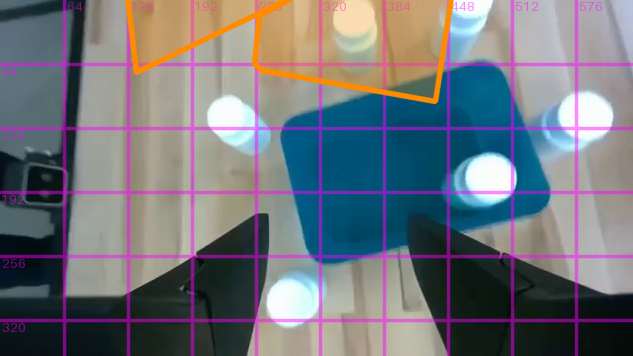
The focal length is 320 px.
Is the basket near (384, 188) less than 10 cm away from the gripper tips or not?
Nope
